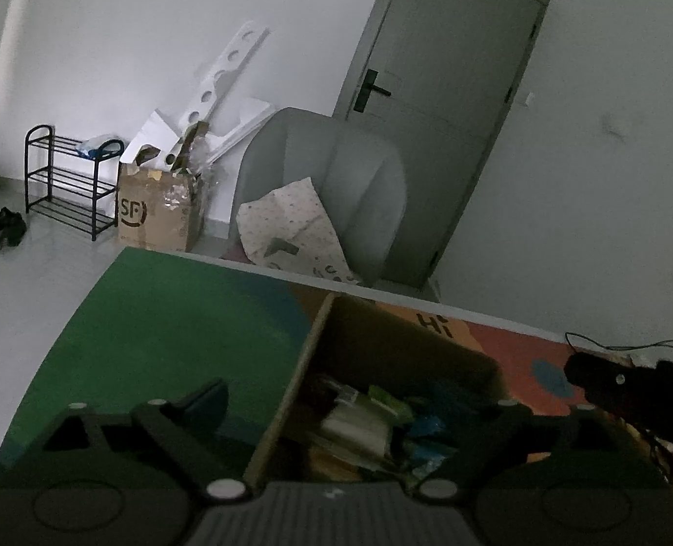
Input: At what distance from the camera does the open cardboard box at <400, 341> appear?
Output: 0.283 m
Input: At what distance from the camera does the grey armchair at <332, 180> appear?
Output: 1.024 m
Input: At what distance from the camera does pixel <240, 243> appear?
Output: 0.933 m
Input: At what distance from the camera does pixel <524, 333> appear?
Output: 0.573 m
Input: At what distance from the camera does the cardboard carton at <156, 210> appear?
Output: 1.523 m
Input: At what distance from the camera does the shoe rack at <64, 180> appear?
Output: 1.635 m
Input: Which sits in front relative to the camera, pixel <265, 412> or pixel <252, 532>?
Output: Pixel <252, 532>
